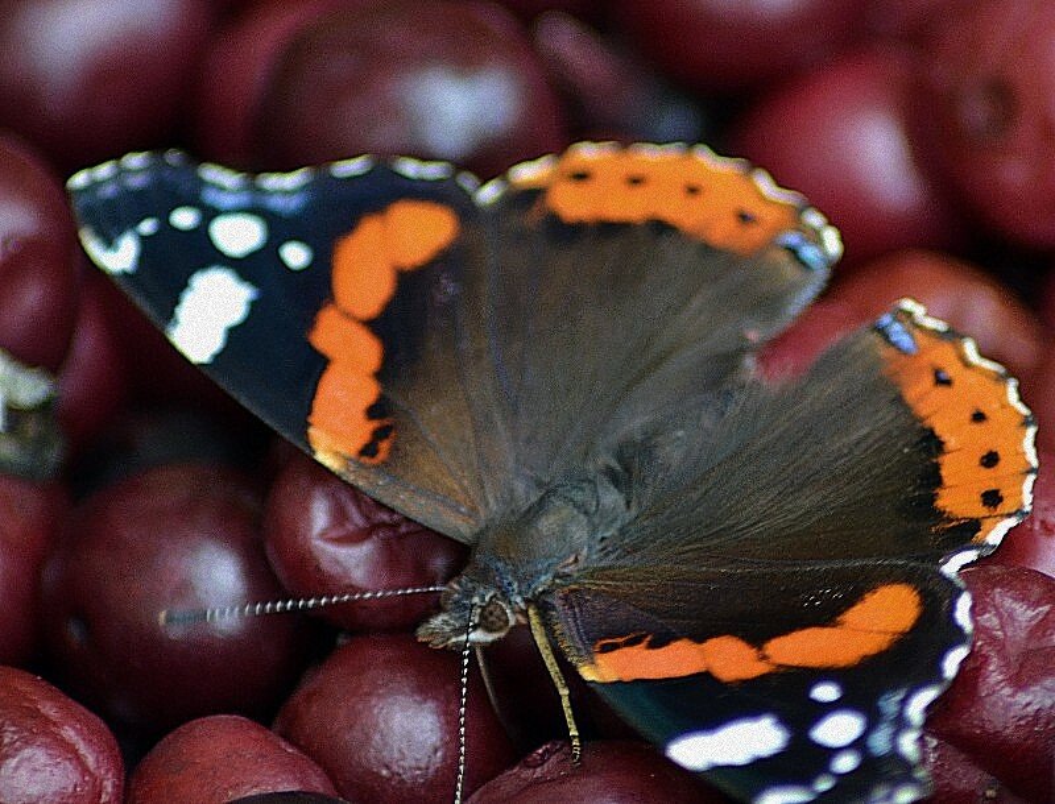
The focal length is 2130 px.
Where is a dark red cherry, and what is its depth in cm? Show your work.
Pixel: (154, 577)
Endpoints: (133, 475), (197, 715)
Size in pixels = √((197 − 133)² + (715 − 475)²) = 248 px
Physical size ≈ 1.4 cm
Depth = focal length × physical size / size in pixels = 2130 × 1.4 / 248 = 12.0 cm
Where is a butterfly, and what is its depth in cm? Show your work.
Pixel: (609, 427)
Endpoints: (108, 164), (965, 625)
Size in pixels = √((965 − 108)² + (625 − 164)²) = 973 px
Physical size ≈ 5.4 cm
Depth = focal length × physical size / size in pixels = 2130 × 5.4 / 973 = 11.8 cm
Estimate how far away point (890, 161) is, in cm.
13.9
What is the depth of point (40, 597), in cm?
12.3
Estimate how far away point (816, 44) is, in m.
0.14
